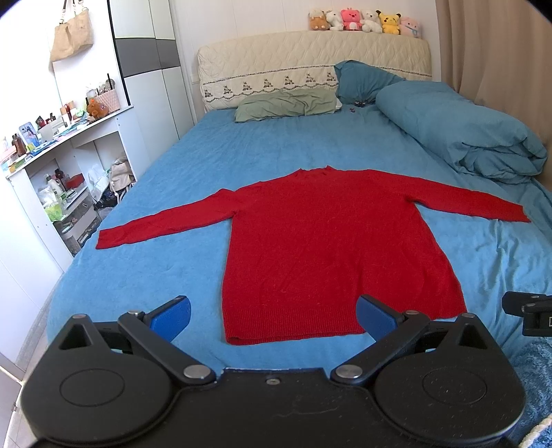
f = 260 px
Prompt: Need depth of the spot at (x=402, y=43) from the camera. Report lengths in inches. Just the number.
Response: 51.6

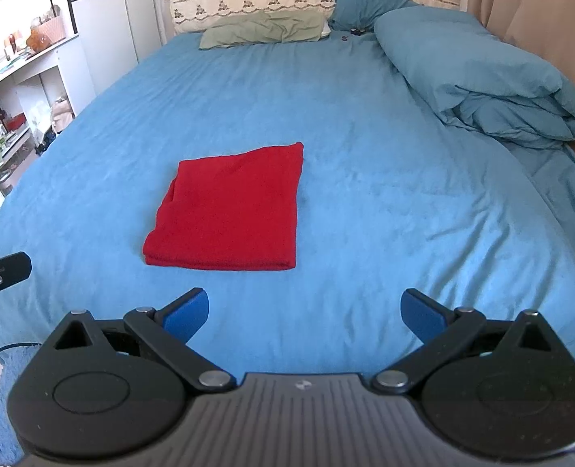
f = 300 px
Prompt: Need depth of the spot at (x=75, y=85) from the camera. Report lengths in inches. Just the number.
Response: 38.8

